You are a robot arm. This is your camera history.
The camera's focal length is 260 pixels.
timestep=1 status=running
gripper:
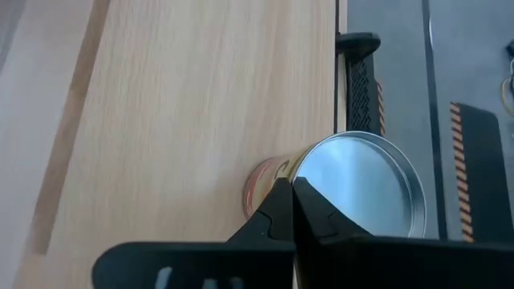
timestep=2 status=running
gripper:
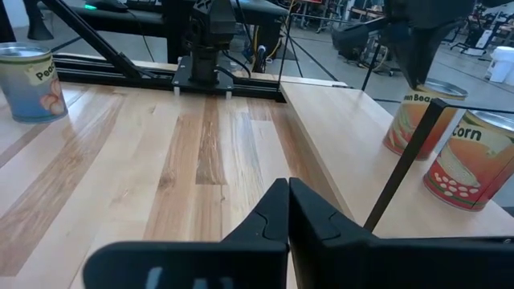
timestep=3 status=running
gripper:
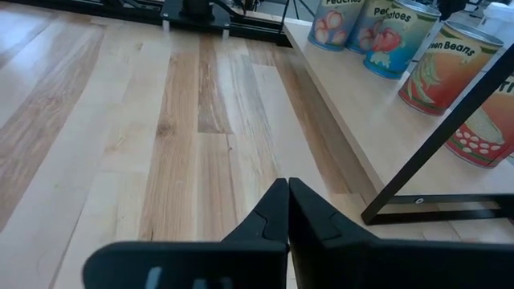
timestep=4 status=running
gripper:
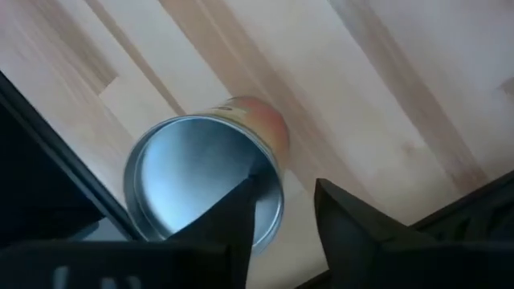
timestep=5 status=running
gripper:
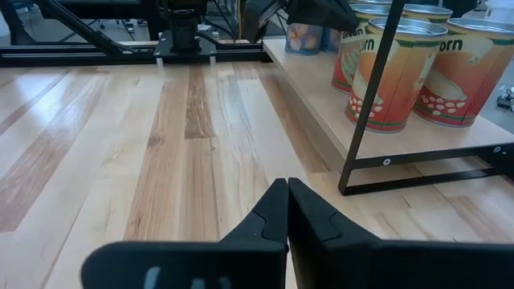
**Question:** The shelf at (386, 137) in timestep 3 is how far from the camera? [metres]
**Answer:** The shelf at (386, 137) in timestep 3 has a depth from the camera of 0.288 m.

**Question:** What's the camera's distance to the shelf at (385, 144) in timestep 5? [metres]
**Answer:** Seen from the camera, the shelf at (385, 144) in timestep 5 lies at a depth of 0.258 m.

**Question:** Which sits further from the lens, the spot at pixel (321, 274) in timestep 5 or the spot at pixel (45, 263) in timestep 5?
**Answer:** Looking at the spot at pixel (45, 263) in timestep 5 and the spot at pixel (321, 274) in timestep 5, the one further back is the spot at pixel (45, 263) in timestep 5.

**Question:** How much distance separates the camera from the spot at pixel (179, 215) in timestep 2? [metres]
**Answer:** Relative to the camera, the spot at pixel (179, 215) in timestep 2 sits at a depth of 0.283 m.

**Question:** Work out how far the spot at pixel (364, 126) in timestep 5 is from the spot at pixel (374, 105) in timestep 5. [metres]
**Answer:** Measured point to point, the spot at pixel (364, 126) in timestep 5 and the spot at pixel (374, 105) in timestep 5 are 0.060 m apart.

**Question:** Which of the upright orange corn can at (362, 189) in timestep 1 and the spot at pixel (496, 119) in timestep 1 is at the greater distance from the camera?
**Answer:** Out of the upright orange corn can at (362, 189) in timestep 1 and the spot at pixel (496, 119) in timestep 1, the one further from the camera is the spot at pixel (496, 119) in timestep 1.

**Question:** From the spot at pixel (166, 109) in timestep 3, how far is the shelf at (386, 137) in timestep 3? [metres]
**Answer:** The actual distance between the spot at pixel (166, 109) in timestep 3 and the shelf at (386, 137) in timestep 3 is close to 0.254 m.

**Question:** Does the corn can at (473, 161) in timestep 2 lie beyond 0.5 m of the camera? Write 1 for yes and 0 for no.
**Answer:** 0

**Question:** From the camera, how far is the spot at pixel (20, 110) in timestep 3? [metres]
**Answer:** The depth at the spot at pixel (20, 110) in timestep 3 is 0.260 m.

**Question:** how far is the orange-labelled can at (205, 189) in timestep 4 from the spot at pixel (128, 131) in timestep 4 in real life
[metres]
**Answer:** The spot at pixel (128, 131) in timestep 4 and the orange-labelled can at (205, 189) in timestep 4 are 0.135 m apart.

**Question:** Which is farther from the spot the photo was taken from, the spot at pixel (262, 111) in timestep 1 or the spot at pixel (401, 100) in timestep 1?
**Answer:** Between the spot at pixel (262, 111) in timestep 1 and the spot at pixel (401, 100) in timestep 1, the greater distance from the camera belongs to the spot at pixel (401, 100) in timestep 1.

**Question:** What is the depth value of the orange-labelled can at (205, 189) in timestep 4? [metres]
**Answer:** The estimated depth of the orange-labelled can at (205, 189) in timestep 4 from the camera is 0.100 m.

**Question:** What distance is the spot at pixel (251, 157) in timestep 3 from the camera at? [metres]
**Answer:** The spot at pixel (251, 157) in timestep 3 has a depth from the camera of 0.284 m.

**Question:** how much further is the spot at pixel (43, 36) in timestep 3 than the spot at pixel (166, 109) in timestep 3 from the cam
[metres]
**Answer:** With the spot at pixel (166, 109) in timestep 3 set to zero depth, the spot at pixel (43, 36) in timestep 3 sits at 0.055 m.

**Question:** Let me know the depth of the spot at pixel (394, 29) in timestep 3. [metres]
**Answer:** The distance between the lens and the spot at pixel (394, 29) in timestep 3 is 0.373 m.

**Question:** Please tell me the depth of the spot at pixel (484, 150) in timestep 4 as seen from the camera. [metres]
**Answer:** Looking through the camera, the spot at pixel (484, 150) in timestep 4 is about 0.182 m away.

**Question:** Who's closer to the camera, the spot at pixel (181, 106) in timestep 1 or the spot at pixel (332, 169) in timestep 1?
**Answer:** Of the spot at pixel (181, 106) in timestep 1 and the spot at pixel (332, 169) in timestep 1, the shallower in depth is the spot at pixel (332, 169) in timestep 1.

